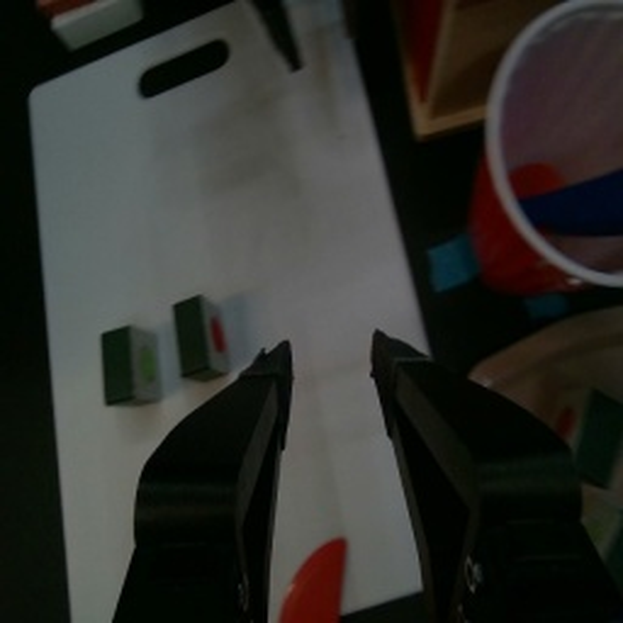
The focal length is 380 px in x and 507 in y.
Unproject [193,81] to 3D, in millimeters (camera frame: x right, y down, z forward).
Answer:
(-99, -143, 312)

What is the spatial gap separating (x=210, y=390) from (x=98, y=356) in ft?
0.30

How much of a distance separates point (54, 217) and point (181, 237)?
0.368 feet

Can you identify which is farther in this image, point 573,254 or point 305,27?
point 305,27

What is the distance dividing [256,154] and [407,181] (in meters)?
0.12

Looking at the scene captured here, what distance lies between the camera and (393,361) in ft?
0.38

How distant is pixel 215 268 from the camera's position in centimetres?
28.4

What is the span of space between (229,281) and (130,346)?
0.07 metres

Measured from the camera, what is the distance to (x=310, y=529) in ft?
0.81

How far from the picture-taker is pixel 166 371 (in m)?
0.28

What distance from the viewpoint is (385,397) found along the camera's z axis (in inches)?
5.11

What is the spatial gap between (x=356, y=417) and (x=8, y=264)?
29.3 centimetres

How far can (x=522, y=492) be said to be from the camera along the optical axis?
71 mm

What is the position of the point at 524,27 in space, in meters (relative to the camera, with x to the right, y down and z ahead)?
(0.125, -0.127, 0.224)

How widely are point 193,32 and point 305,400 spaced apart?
9.82 inches

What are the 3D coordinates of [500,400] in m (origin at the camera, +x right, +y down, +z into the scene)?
(0.044, 0.016, 0.090)

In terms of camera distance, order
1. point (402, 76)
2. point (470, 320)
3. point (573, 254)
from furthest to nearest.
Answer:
1. point (402, 76)
2. point (470, 320)
3. point (573, 254)

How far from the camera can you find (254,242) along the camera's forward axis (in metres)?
0.28

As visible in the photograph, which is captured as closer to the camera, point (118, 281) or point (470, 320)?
point (470, 320)

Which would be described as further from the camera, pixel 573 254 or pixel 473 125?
pixel 473 125

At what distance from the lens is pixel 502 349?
25.1 centimetres

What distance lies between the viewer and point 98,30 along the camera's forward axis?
0.33 meters

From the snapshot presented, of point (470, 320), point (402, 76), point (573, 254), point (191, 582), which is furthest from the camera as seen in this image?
point (402, 76)
